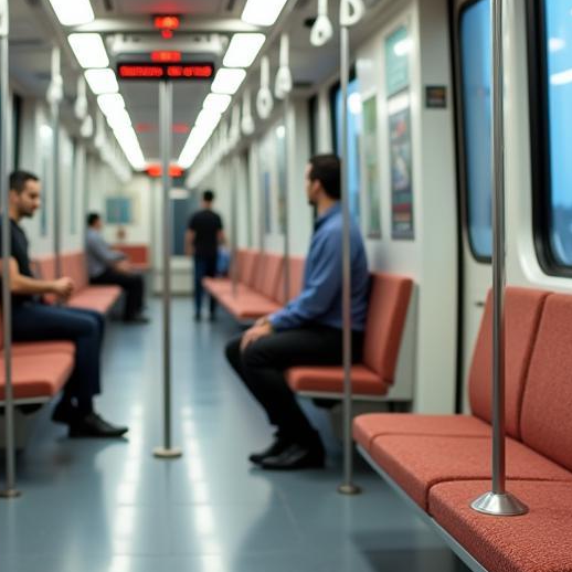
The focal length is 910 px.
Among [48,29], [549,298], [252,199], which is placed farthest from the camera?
[252,199]

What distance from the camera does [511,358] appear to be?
12.5ft

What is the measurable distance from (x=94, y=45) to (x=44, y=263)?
369 centimetres

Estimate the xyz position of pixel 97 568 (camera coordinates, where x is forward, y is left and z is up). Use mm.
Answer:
(3458, 722, -1080)

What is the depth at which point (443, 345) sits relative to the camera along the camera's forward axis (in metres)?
5.35

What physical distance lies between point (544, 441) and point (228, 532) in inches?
54.2

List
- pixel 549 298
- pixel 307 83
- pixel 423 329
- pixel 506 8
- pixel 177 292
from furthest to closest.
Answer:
pixel 177 292, pixel 307 83, pixel 423 329, pixel 506 8, pixel 549 298

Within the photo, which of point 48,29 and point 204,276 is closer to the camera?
point 48,29

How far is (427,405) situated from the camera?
5311 millimetres

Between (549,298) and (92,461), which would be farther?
(92,461)

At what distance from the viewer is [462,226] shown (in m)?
5.46

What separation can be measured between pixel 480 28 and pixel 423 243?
1288mm

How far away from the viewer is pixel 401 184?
5915 millimetres

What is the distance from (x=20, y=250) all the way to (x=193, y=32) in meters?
1.82

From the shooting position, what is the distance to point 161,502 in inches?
171

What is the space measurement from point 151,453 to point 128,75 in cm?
222

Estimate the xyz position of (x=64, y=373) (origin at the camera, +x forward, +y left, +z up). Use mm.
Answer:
(5166, 1278, -508)

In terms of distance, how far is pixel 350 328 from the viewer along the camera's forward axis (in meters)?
5.00

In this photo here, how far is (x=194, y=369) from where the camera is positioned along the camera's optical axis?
8866 millimetres

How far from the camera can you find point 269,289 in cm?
1083

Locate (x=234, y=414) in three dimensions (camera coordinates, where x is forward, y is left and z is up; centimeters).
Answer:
(661, 38, -93)

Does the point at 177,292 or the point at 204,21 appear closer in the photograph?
the point at 204,21

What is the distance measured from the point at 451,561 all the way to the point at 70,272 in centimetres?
819
